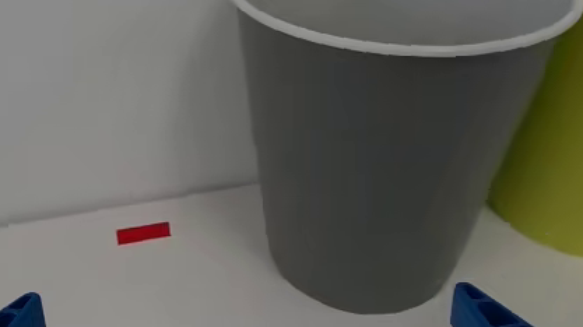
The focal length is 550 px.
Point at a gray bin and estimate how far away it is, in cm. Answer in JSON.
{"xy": [387, 146], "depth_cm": 30.0}
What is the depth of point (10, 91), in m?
0.42
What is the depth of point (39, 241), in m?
0.48
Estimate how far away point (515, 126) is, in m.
0.33
